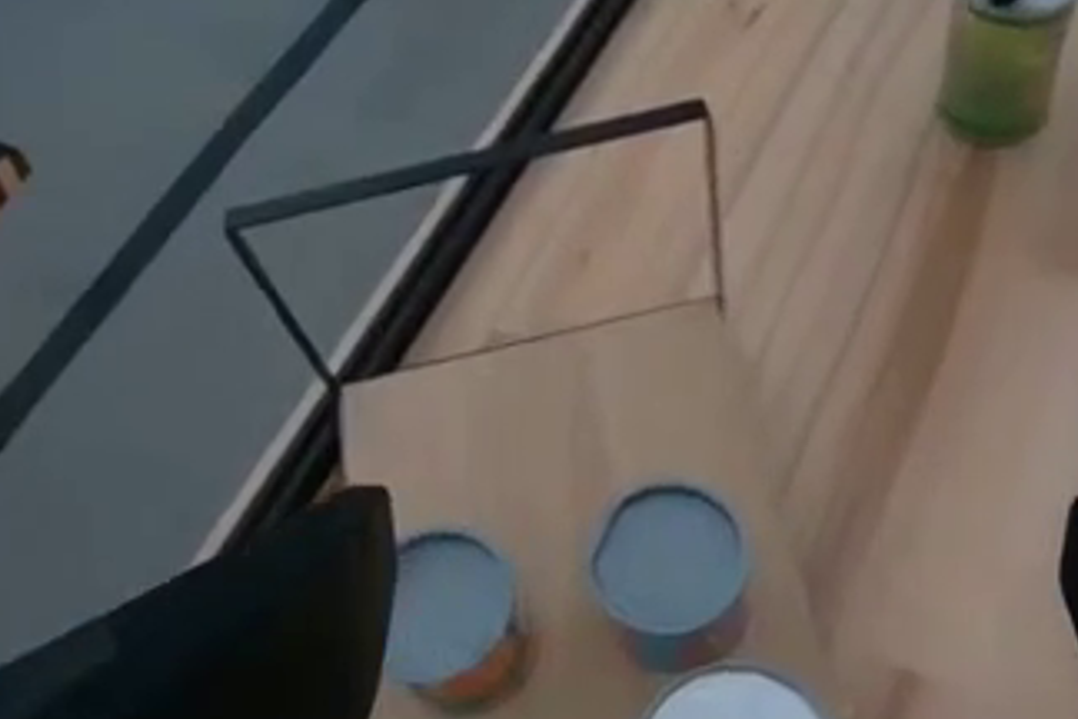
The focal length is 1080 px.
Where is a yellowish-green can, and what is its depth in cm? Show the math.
Location: (1006, 38)
Opposite edges: (948, 38), (1059, 56)
Size in the image = √((1059 - 948)² + (56 - 38)²) = 112 px
Actual size ≈ 6.2 cm
Distance = focal length × actual size / size in the image = 1080 × 6.2 / 112 = 59.8 cm
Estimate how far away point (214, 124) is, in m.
1.961
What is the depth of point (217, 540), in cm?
54.3
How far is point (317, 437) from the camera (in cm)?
56.8
